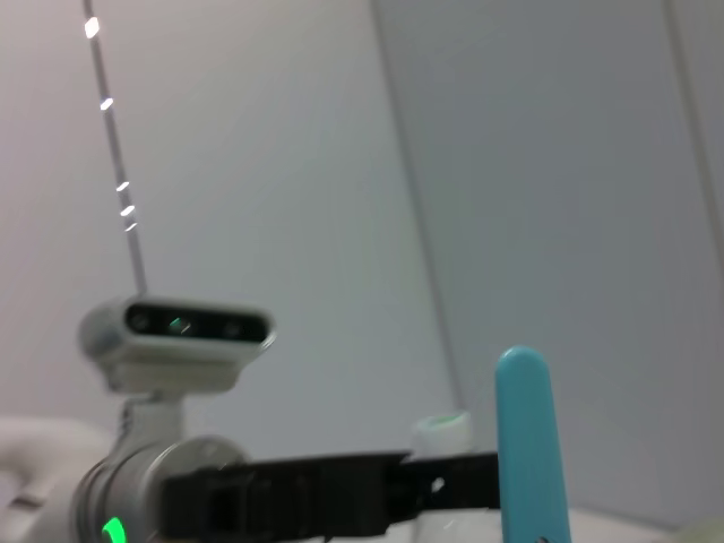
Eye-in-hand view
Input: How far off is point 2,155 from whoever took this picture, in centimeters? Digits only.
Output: 75.0
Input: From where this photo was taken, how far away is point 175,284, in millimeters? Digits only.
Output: 798
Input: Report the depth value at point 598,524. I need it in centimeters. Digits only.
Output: 66.4
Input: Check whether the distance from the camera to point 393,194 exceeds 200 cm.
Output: No
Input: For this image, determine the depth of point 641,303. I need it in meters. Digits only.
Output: 0.592
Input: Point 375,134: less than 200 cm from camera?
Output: Yes
